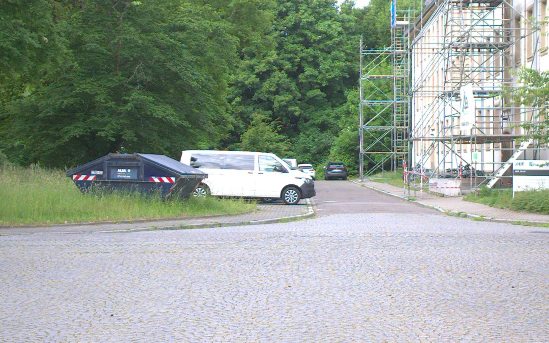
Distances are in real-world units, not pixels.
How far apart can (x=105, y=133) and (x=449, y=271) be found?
5103 cm

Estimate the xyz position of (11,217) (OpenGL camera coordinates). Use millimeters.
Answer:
(-6250, -1081, -30937)

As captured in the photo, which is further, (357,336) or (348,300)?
(348,300)

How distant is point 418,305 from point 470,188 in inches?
1537

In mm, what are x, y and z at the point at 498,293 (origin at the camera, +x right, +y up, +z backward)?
(2582, -1397, -14871)

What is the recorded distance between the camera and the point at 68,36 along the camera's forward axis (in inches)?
2062

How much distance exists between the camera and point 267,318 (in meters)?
12.3

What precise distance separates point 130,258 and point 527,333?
31.4ft

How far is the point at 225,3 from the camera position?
259ft

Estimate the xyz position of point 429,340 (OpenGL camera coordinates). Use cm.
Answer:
(131, -142, -1091)

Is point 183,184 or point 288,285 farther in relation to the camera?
point 183,184

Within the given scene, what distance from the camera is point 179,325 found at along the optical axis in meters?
12.0

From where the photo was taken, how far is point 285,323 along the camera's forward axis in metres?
12.1

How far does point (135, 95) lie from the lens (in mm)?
62322

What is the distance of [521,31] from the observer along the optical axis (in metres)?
55.1

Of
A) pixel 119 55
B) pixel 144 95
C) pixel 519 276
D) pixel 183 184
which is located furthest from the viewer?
pixel 119 55

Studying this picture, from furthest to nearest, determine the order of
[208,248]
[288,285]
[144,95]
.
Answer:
[144,95]
[208,248]
[288,285]

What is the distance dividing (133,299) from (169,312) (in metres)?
1.28

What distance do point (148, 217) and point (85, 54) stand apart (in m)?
32.7

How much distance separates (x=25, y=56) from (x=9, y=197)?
62.1 feet

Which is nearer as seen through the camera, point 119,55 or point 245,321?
point 245,321

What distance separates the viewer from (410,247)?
73.3 ft

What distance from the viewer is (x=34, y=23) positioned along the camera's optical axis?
4920 cm
